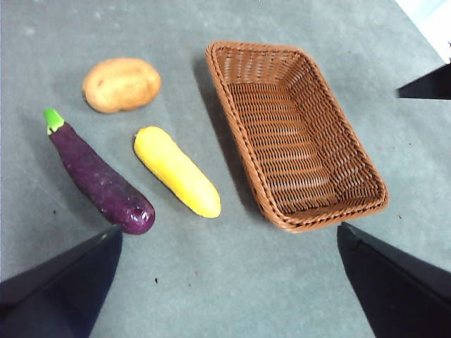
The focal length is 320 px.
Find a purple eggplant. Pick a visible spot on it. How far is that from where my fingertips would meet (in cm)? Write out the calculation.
Where the fingertips would meet: at (230, 234), depth ≈ 13.3 cm
Purple eggplant: at (125, 208), depth ≈ 31.6 cm
Forward = object depth − fingertip depth = 31.6 − 13.3 = 18.3 cm
Right of the fingertips ≈ -10.3 cm
Down from the fingertips ≈ 1.1 cm
Total distance = √(forward² + right² + down²) = √(18.3² + (-10.3)² + 1.1²) = 21.0 cm
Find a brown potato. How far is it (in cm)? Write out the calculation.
Position in the image: (122, 84)
Opposite edges: (82, 90), (160, 78)
Apparent span = √((160 − 82)² + (90 − 78)²) = 79 px
Real span ≈ 9.2 cm
Depth = focal length × real span / apparent span = 320 × 9.2 / 79 = 37.3 cm
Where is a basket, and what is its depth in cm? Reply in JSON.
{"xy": [313, 179], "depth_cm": 46.8}
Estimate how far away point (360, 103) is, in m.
0.62
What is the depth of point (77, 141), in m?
0.34
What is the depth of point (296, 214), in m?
0.41
